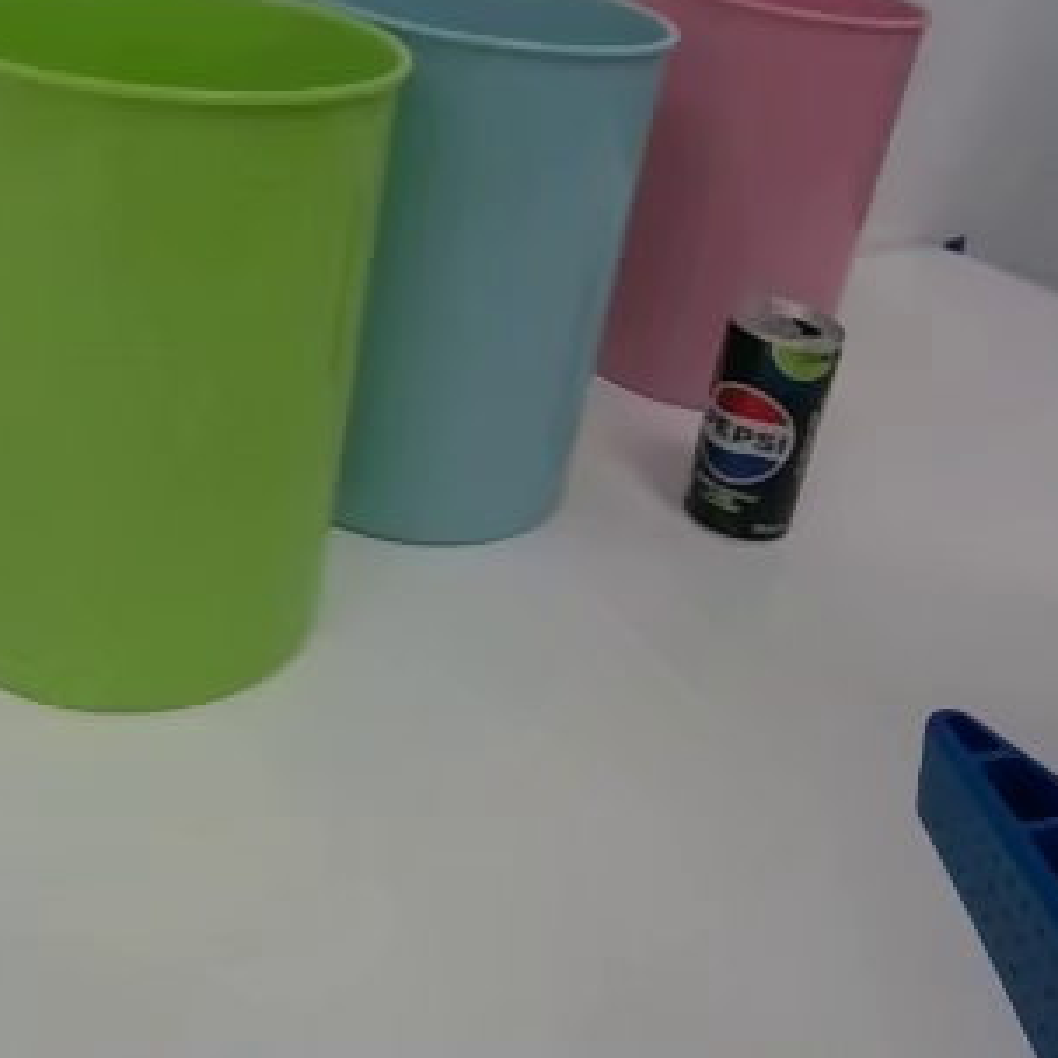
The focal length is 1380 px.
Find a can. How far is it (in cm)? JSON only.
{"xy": [769, 389], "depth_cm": 57.7}
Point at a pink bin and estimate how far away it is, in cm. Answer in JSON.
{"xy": [769, 134], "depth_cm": 65.8}
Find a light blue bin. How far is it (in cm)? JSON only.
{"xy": [518, 148], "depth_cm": 49.6}
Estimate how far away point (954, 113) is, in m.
1.01
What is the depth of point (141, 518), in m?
0.42
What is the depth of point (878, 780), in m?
0.47
